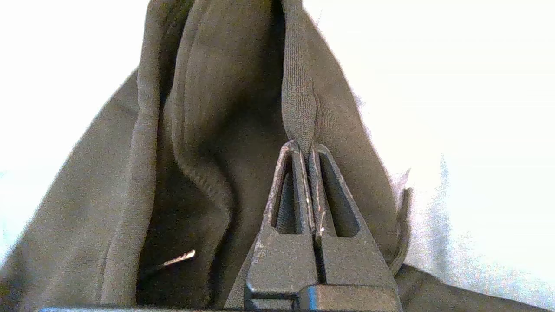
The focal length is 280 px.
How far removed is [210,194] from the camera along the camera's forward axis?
0.175 meters

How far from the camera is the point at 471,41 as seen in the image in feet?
0.820

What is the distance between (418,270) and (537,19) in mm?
264

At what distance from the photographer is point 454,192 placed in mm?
199

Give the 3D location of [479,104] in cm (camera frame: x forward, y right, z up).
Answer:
(22.6, 16.4, 4.3)

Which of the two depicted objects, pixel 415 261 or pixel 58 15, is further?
pixel 58 15

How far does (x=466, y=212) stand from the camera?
0.636 ft

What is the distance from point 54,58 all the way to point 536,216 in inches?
15.81

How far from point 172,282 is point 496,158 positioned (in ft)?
0.795

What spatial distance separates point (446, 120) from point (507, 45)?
105mm

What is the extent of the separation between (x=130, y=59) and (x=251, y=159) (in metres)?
0.152

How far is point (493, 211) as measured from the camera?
0.194 metres

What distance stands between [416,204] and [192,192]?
15.3 cm

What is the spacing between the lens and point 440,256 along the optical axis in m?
0.183

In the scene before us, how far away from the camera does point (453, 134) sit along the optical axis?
21.6cm

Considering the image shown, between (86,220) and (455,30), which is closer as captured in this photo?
(86,220)

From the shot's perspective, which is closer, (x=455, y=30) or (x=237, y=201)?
(x=237, y=201)

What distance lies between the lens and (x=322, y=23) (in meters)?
0.257

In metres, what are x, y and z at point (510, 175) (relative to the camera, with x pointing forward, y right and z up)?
(0.204, 0.171, -0.014)

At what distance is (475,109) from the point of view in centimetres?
22.4

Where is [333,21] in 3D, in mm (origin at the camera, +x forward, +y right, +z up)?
(257, 51, 125)
